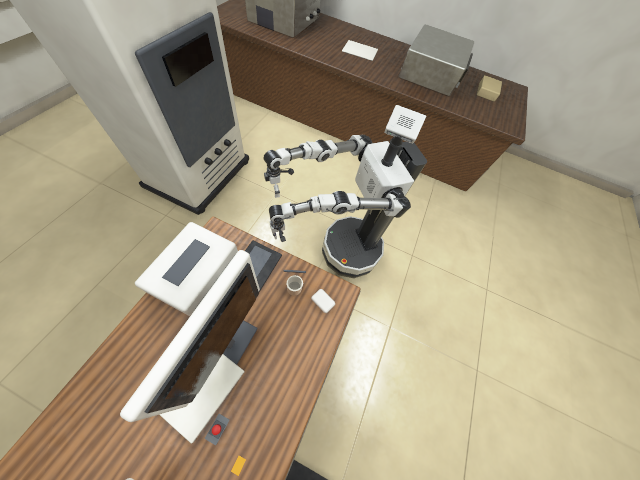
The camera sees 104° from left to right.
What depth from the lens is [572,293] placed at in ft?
8.597

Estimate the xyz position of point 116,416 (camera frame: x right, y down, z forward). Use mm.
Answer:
(-920, 798, 1137)

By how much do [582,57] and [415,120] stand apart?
3.103m

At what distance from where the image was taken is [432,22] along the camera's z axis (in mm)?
2951

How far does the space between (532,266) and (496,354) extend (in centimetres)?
115.2

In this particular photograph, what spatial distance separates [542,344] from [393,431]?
5.376 feet

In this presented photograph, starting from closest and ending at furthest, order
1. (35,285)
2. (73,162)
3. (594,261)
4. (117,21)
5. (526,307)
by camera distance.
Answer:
(117,21)
(35,285)
(526,307)
(73,162)
(594,261)

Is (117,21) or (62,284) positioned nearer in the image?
(117,21)

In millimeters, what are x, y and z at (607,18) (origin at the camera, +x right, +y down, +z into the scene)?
(2744, -2114, 2400)

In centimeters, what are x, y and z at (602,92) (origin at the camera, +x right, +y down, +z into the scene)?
(314.6, -164.3, 280.0)

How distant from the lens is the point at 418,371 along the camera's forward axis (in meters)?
2.083

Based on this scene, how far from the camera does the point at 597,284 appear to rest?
2712 millimetres

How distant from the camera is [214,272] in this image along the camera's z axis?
1354mm

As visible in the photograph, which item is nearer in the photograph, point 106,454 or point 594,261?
point 106,454

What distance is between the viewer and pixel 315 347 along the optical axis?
1.373 meters

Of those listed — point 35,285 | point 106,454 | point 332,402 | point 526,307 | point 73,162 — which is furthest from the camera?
point 73,162

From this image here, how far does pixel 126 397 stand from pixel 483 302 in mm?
2809

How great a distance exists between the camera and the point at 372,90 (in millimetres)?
2670

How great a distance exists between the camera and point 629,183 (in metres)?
3.355

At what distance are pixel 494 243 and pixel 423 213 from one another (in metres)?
0.838

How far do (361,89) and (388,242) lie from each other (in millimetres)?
1673

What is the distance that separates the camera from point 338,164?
10.241ft

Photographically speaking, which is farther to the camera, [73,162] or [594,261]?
[594,261]
